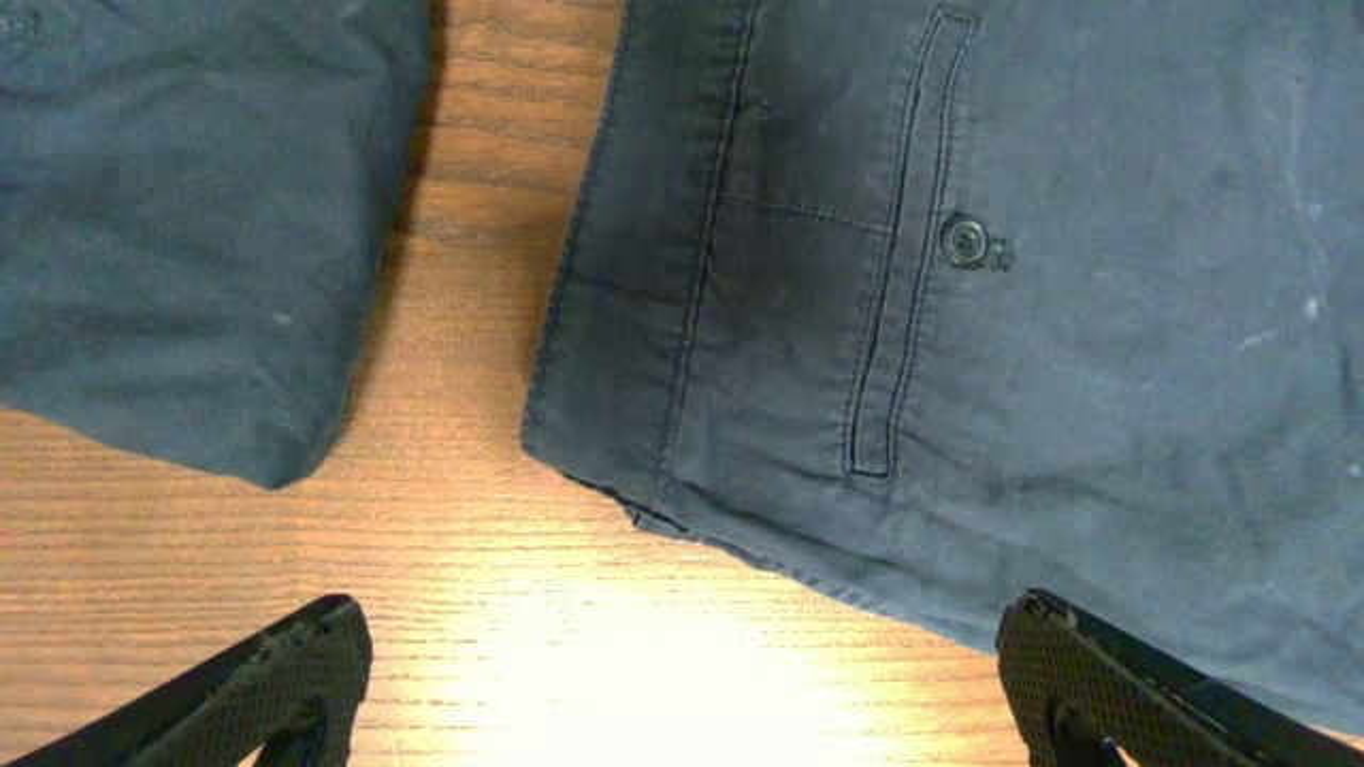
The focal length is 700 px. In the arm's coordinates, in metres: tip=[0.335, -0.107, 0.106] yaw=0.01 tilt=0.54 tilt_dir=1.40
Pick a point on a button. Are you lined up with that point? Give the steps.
Button: pixel (966, 239)
Going straight down, the gripper lands at: (647, 529)
Gap right in the image: about 0.093 m
Gap up in the image: about 0.084 m
Image right, in the arm's axes = (cos(yaw), sin(yaw)) = (cos(0.01), sin(0.01)) = (1.000, 0.010)
Image up, in the arm's axes = (-sin(yaw), cos(yaw)) = (-0.010, 1.000)
Move = gap right * image right + gap up * image up = 0.093 * (1.000, 0.010) + 0.084 * (-0.010, 1.000) = (0.092, 0.085) m
Goal = tip + move = (0.335, -0.107) + (0.092, 0.085) = (0.427, -0.022) m
Distance to move = sqrt(0.092^2 + 0.085^2) = 0.125 m
Lined up (within 0.02 m)? 0.125 >= 0.02, so no
